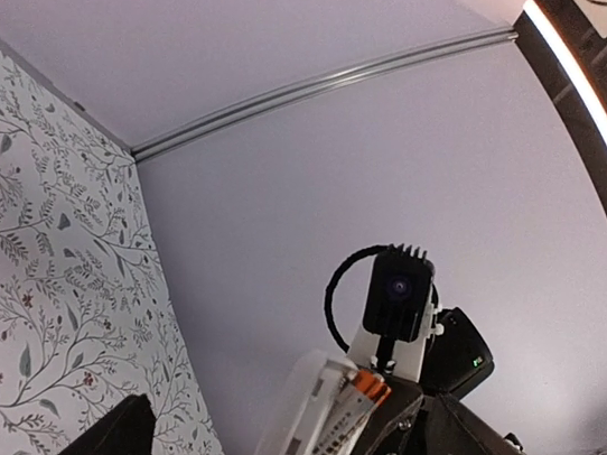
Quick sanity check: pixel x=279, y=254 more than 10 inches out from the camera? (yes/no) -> Yes.
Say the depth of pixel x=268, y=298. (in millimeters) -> It's 700 millimeters away.
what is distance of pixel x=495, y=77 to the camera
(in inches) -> Maybe 30.5 inches.
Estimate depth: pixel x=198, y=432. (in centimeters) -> Approximately 53.5 centimeters.
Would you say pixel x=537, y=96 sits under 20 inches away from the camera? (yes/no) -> No.
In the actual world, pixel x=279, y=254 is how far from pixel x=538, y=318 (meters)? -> They're about 0.545 meters apart.
